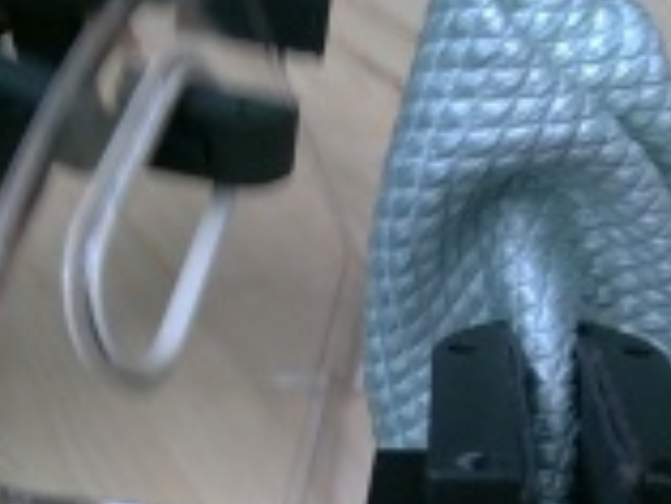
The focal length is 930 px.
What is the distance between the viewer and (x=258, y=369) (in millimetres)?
315

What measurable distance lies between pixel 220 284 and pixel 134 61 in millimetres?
151

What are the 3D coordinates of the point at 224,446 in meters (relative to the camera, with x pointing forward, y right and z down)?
(0.298, -0.034, 0.062)

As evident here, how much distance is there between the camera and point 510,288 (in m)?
0.105

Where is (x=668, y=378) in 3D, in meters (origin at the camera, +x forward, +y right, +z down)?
(0.086, 0.032, 0.012)

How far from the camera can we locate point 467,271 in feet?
0.365

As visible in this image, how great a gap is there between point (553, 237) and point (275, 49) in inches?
6.27

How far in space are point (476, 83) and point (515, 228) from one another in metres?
0.017

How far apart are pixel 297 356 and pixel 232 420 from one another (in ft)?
0.099

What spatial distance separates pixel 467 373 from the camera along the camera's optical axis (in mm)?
89

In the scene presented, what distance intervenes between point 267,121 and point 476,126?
110 millimetres

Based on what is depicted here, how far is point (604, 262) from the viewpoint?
4.33 inches

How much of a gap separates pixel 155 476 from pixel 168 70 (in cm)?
14.3

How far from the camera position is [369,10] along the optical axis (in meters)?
0.434

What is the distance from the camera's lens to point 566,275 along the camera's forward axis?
105 millimetres

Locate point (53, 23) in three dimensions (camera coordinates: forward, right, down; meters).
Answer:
(0.253, -0.071, -0.058)

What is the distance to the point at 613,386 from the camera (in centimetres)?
8.5

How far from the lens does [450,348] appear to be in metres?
0.095
